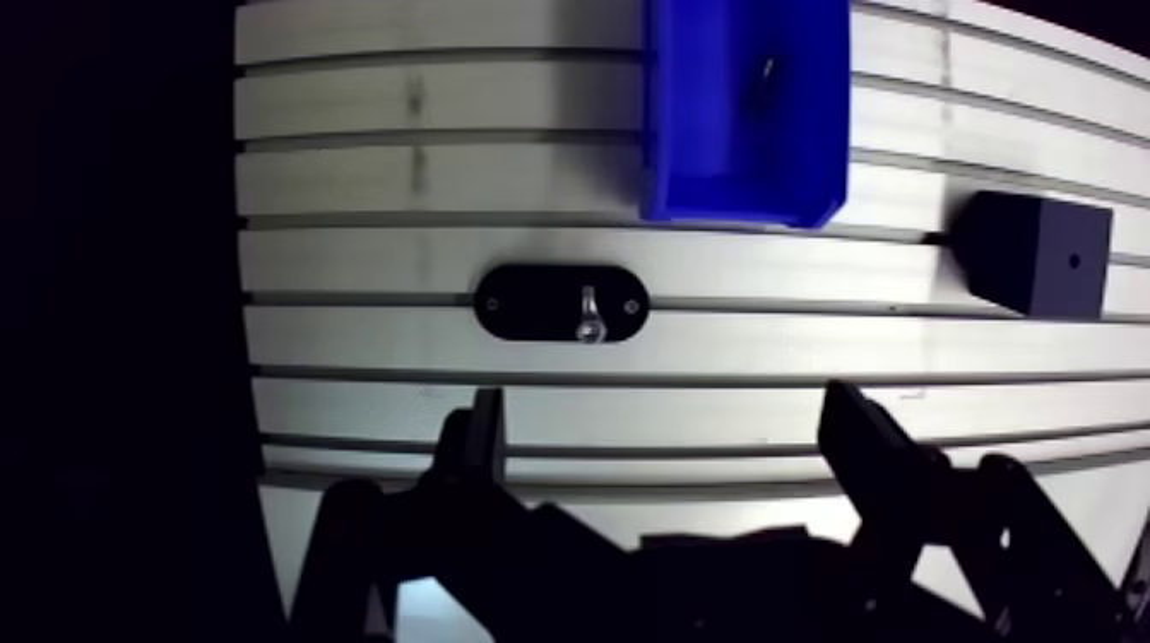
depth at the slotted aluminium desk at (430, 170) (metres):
0.38
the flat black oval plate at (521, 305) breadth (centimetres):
5
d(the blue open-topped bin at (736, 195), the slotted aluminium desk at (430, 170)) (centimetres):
18
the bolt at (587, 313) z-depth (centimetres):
37
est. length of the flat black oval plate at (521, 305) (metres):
0.11
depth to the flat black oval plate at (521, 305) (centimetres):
38
